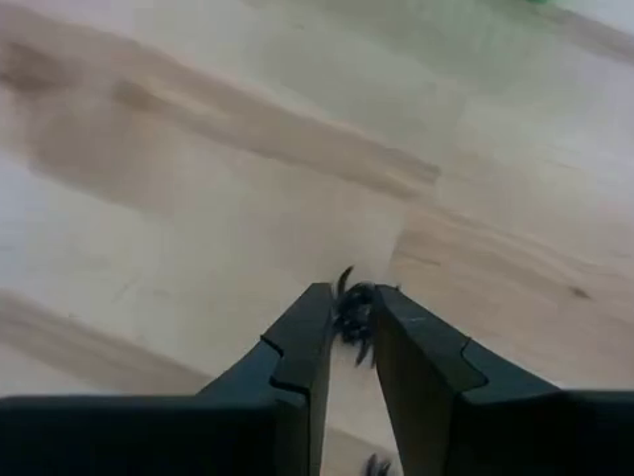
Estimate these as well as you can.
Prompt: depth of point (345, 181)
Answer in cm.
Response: roughly 15.7 centimeters

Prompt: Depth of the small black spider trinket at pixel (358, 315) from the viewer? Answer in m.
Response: roughly 0.153 meters

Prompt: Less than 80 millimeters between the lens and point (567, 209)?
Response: no

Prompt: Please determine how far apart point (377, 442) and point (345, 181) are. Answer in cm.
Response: roughly 9.3 centimeters

